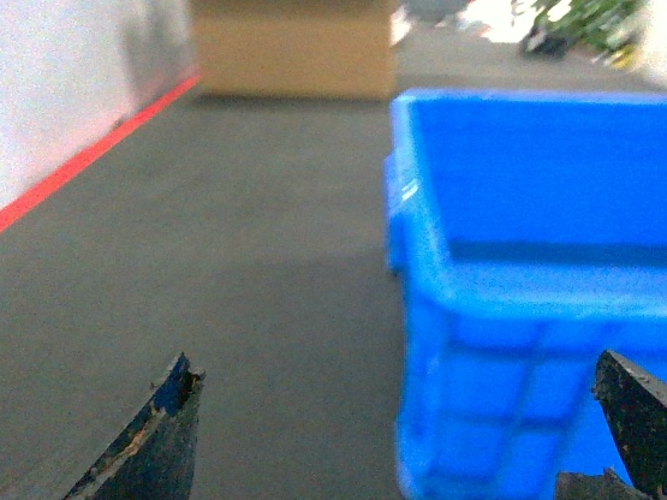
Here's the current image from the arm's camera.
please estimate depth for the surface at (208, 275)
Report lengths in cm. 51 centimetres
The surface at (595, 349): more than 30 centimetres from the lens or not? no
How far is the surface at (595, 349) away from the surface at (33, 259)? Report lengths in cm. 56 centimetres
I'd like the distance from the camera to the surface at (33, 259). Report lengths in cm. 55 centimetres
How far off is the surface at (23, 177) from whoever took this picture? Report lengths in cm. 72 centimetres
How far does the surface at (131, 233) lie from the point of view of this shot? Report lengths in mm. 593 millimetres
